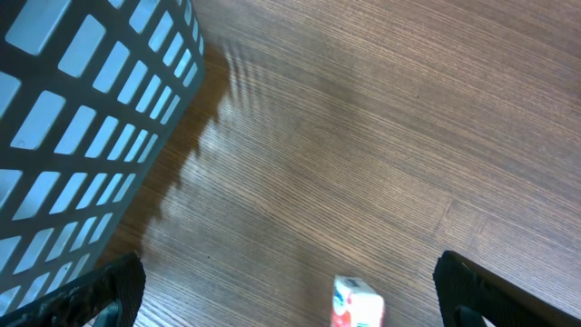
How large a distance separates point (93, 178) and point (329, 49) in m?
0.237

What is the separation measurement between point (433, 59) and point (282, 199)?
8.17 inches

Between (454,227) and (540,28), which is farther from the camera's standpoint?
(540,28)

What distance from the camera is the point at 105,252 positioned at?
0.281 meters

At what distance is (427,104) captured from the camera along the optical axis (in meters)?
0.292

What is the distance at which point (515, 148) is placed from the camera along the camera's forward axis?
28.6 centimetres

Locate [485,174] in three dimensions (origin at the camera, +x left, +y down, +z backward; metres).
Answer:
(-0.188, 0.010, -0.284)

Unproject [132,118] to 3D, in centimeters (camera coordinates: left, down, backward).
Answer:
(10.3, -3.0, -19.1)

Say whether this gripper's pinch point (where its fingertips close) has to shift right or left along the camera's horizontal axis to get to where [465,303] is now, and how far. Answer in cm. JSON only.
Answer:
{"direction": "right", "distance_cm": 4.9}

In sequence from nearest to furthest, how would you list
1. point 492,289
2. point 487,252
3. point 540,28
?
point 492,289 < point 487,252 < point 540,28

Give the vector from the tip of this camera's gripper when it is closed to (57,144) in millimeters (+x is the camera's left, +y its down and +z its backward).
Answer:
(109, -43, -42)

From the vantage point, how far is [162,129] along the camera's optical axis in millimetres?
249

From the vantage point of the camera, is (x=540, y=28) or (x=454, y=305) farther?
(x=540, y=28)

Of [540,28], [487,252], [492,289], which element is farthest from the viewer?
[540,28]

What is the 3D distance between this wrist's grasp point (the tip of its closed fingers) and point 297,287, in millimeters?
198

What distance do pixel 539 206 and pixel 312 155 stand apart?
224 millimetres

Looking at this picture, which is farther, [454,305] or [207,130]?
[207,130]

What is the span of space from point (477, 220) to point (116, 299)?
0.991 ft

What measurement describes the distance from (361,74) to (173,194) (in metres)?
0.221

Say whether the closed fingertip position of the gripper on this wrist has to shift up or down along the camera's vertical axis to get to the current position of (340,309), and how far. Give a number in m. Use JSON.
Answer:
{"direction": "down", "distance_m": 0.087}

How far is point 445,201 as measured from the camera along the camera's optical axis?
0.925 feet

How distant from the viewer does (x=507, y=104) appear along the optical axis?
0.955 feet

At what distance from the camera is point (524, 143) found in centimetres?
28.7

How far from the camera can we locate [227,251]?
280mm

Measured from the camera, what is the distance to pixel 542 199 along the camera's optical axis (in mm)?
281

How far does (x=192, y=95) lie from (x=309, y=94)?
114 millimetres

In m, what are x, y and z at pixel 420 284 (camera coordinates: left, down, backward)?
(-0.121, 0.113, -0.274)
